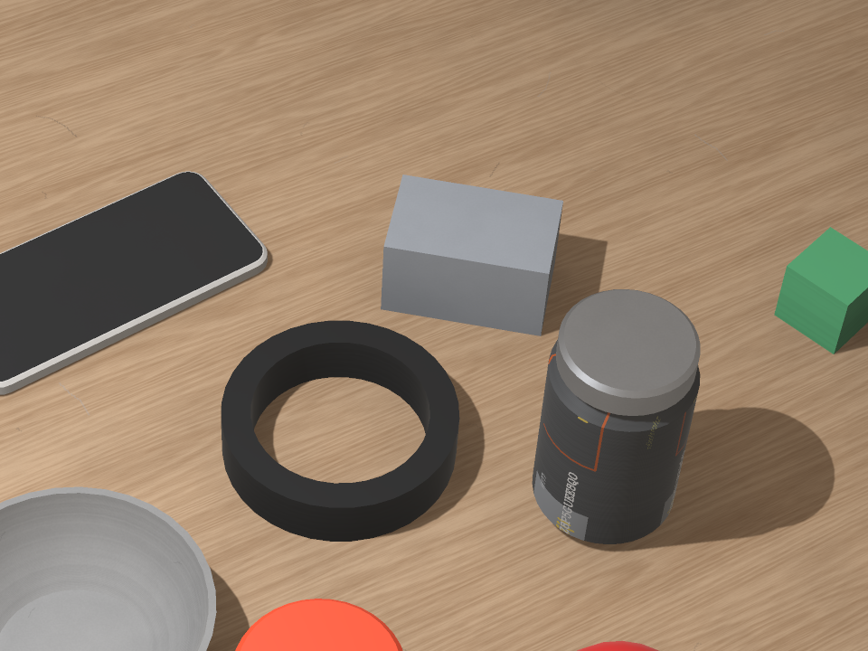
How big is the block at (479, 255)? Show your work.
Actual size ≈ 7.5 cm
Opposite edges: (385, 240), (554, 268)
Size in pixels = √((554 - 385)² + (268 - 240)²) = 171 px
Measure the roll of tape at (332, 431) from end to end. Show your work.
Actual size ≈ 9.9 cm
Opposite edges: (221, 431), (457, 431)
Size in pixels = 457 - 221 = 236 px
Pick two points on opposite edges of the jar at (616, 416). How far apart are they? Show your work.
Actual size ≈ 5.9 cm
Opposite edges: (543, 400), (688, 432)
Size in pixels = √((688 - 543)² + (432 - 400)²) = 148 px
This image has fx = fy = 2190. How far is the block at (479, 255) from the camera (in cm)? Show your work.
Distance = focal length × actual size / size in pixels = 2190 × 7.5 / 171 = 96.1 cm
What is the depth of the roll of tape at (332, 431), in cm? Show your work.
Distance = focal length × actual size / size in pixels = 2190 × 9.9 / 236 = 91.9 cm
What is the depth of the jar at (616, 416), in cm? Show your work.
Distance = focal length × actual size / size in pixels = 2190 × 5.9 / 148 = 87.3 cm
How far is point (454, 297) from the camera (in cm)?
98.4
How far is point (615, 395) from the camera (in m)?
0.843
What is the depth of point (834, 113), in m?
1.098
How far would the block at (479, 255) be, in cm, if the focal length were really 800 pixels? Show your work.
Distance = focal length × actual size / size in pixels = 800 × 7.5 / 171 = 35.1 cm
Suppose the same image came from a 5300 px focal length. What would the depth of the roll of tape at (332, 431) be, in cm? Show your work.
Distance = focal length × actual size / size in pixels = 5300 × 9.9 / 236 = 222.3 cm
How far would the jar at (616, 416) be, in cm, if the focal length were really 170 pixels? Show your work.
Distance = focal length × actual size / size in pixels = 170 × 5.9 / 148 = 6.8 cm
